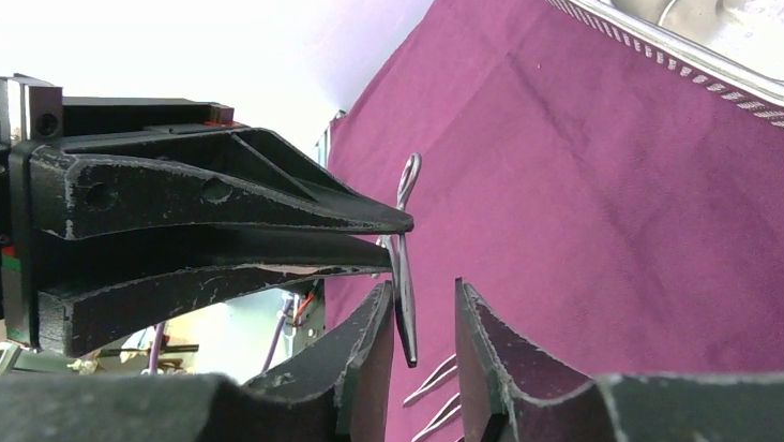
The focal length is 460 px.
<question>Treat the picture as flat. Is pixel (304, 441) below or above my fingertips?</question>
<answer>below</answer>
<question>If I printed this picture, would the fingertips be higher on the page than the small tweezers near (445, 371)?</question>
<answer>yes</answer>
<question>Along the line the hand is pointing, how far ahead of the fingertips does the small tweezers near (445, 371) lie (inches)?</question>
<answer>2.0 in</answer>
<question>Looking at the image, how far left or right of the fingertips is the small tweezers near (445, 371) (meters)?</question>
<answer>0.013 m to the right</answer>
